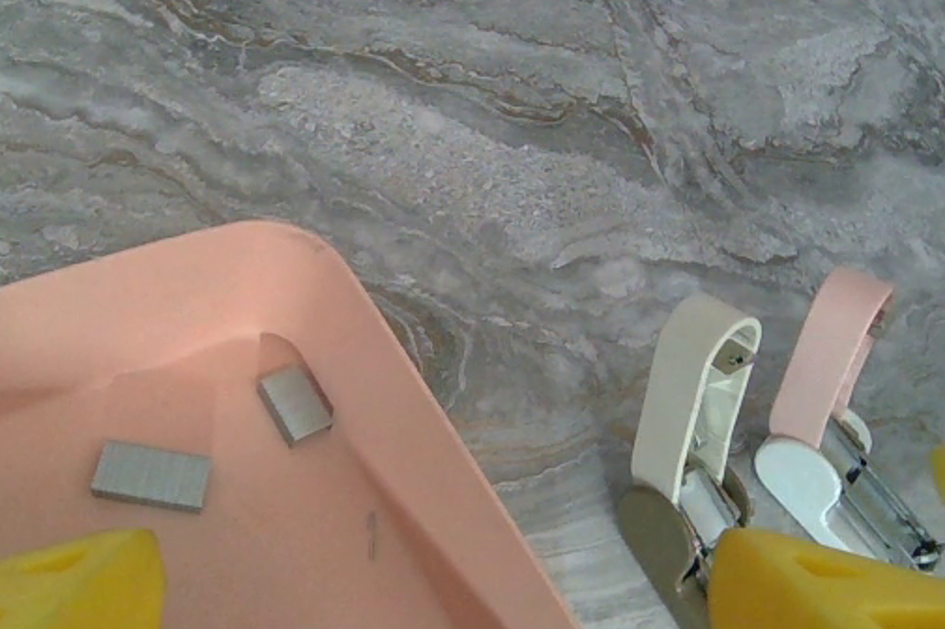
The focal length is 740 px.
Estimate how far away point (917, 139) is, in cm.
38.8
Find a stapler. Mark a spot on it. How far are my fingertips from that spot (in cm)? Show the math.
Where the fingertips would meet: pixel (436, 571), depth ≈ 9.3 cm
Stapler: pixel (685, 498), depth ≈ 20.2 cm
Forward = object depth - fingertip depth = 20.2 - 9.3 = 10.9 cm
Right of the fingertips ≈ 7.0 cm
Down from the fingertips ≈ 2.1 cm
Straight-line distance = sqrt(forward^2 + right^2 + down^2) = sqrt(10.9^2 + 7.0^2 + 2.1^2) = 13.1 cm
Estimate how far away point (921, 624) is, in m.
0.069
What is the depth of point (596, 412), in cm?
23.4
